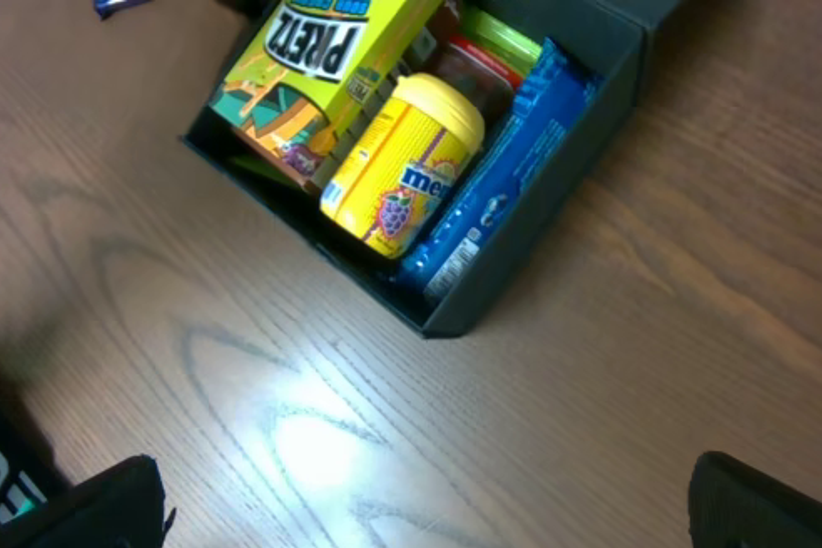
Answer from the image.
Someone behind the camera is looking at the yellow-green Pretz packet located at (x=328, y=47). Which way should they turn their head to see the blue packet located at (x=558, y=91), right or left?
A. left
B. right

B

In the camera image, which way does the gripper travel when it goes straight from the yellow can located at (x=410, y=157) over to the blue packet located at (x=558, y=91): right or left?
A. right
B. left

A

